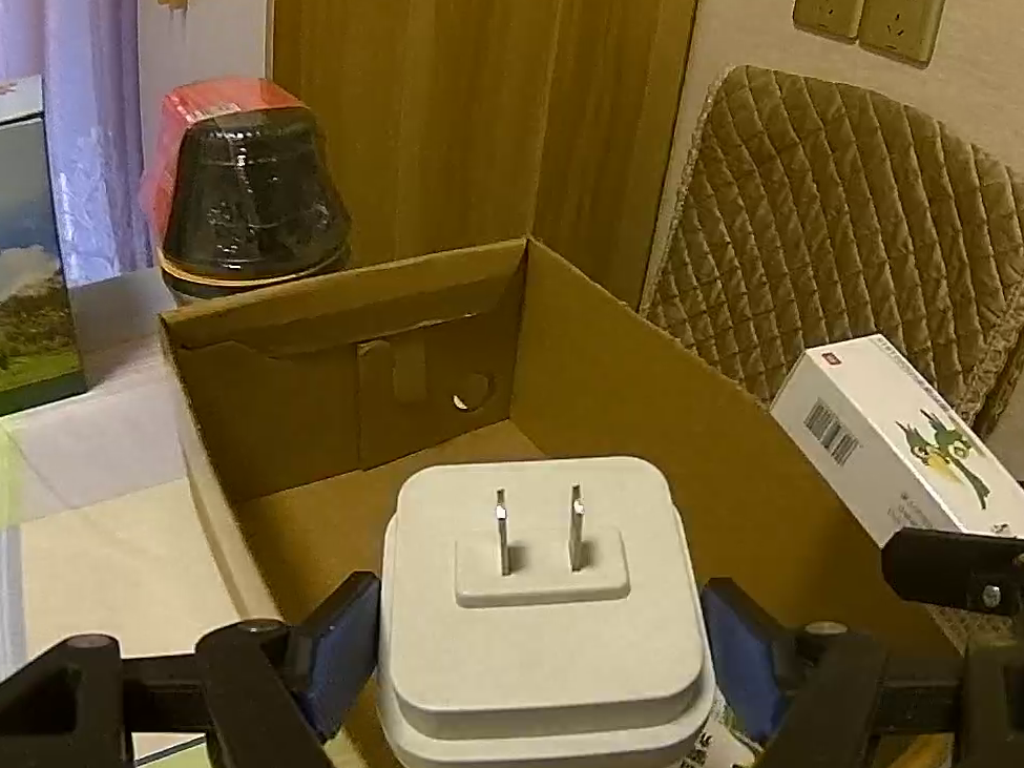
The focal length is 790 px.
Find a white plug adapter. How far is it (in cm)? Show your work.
Pixel: (539, 603)
Edges: (381, 627), (699, 611)
Apparent size = sqrt((699 - 381)^2 + (627 - 611)^2) = 318 px
Actual size: about 5.5 cm
Depth = focal length * actual size / apparent size = 790 * 5.5 / 318 = 13.7 cm
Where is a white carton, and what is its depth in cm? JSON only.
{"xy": [865, 418], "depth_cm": 19.8}
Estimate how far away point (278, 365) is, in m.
0.388
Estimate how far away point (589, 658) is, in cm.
12.3
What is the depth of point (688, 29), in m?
0.861
